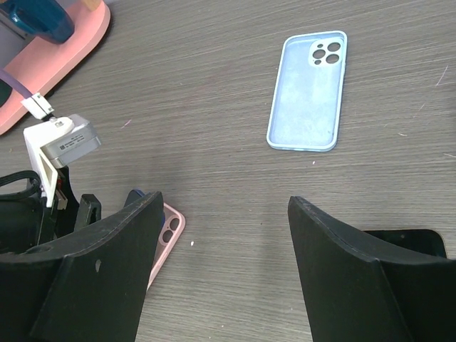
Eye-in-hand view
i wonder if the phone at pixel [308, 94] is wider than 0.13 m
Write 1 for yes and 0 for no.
0
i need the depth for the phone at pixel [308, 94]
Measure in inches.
13.8 in
